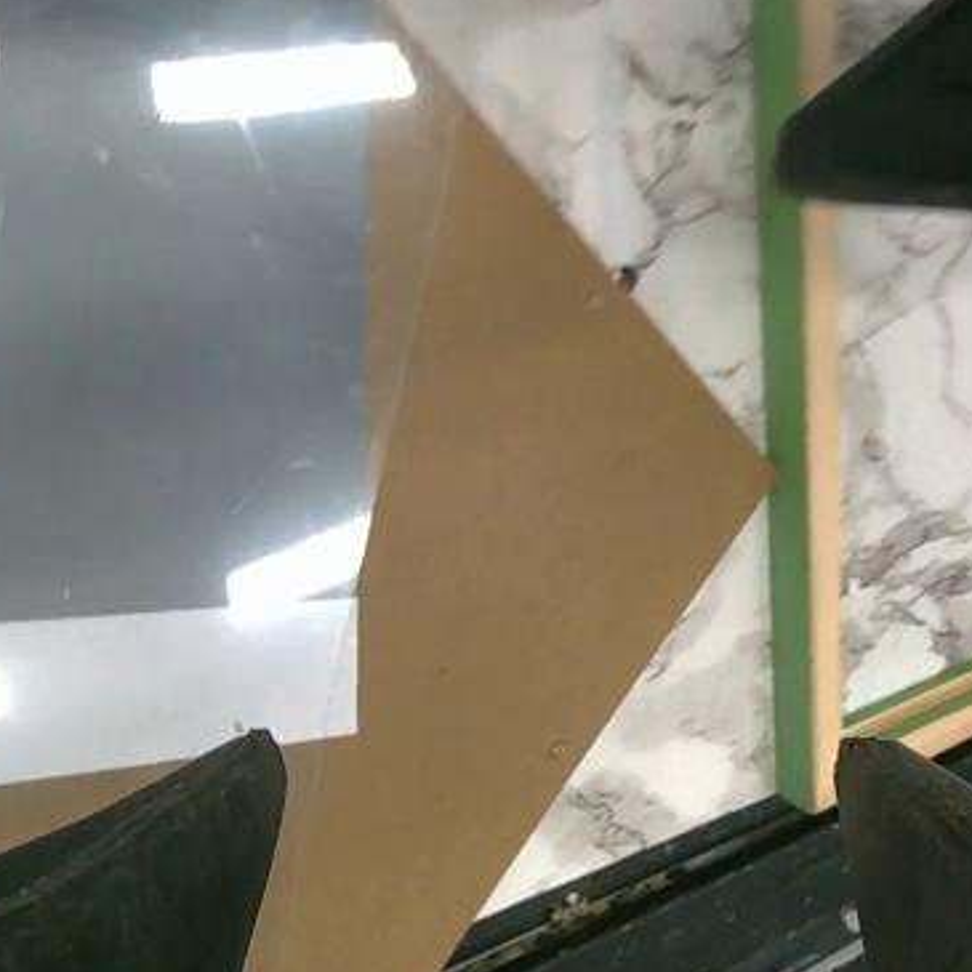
the green strip at (x=784, y=233) separation from fingertips: 0.22 m.
end effector to the plain brown backing board at (x=571, y=486) axial: 0.14 m.
